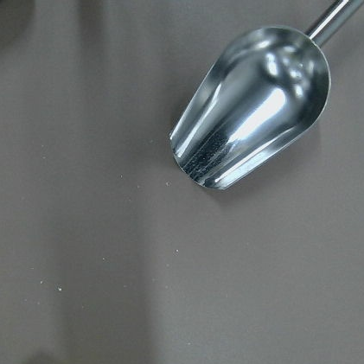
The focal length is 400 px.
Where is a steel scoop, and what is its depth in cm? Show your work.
Location: (252, 107)
Endpoints: (225, 50), (317, 119)
Span in pixels = √((317 - 225)² + (119 - 50)²) = 115 px
Physical span ≈ 9.6 cm
Distance from the camera = focal length · physical span / span in pixels = 400 · 9.6 / 115 = 33.4 cm
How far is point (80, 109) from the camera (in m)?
0.380
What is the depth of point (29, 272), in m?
0.382
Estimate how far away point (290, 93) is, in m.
0.340
